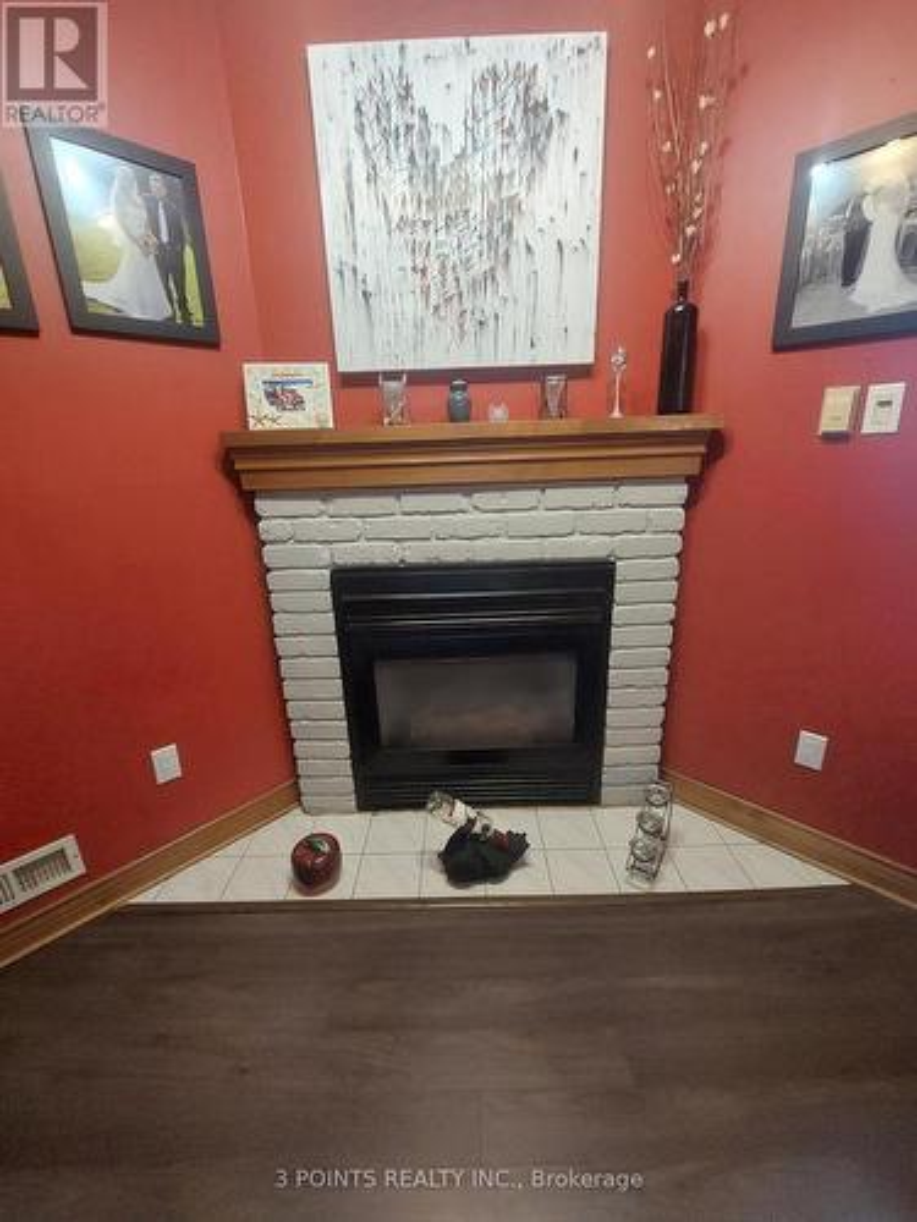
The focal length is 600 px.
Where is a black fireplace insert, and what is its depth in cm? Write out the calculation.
Position in the image: (475, 680)
Opposite edges: (343, 680), (605, 680)
Size in pixels = 605 - 343 = 262 px
Actual size: about 83.5 cm
Distance from the camera = focal length * actual size / size in pixels = 600 * 83.5 / 262 = 191.2 cm
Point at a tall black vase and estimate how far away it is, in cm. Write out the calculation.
Position in the image: (678, 355)
Opposite edges: (673, 414), (683, 282)
Size in pixels = sqrt((683 - 673)^2 + (414 - 282)^2) = 132 px
Actual size: about 34.7 cm
Distance from the camera = focal length * actual size / size in pixels = 600 * 34.7 / 132 = 157.7 cm
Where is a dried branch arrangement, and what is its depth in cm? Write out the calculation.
Position in the image: (688, 133)
Opposite edges: (678, 279), (707, 18)
Size in pixels = sqrt((707 - 678)^2 + (279 - 18)^2) = 263 px
Actual size: about 66.1 cm
Distance from the camera = focal length * actual size / size in pixels = 600 * 66.1 / 263 = 150.8 cm
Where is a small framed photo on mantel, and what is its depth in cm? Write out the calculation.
Position in the image: (287, 394)
Opposite edges: (245, 389), (331, 404)
Size in pixels = sqrt((331 - 245)^2 + (404 - 389)^2) = 87 px
Actual size: about 23.6 cm
Distance from the camera = focal length * actual size / size in pixels = 600 * 23.6 / 87 = 162.8 cm
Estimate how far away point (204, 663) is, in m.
1.747
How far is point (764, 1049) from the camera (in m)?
1.305
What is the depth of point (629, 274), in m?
1.630
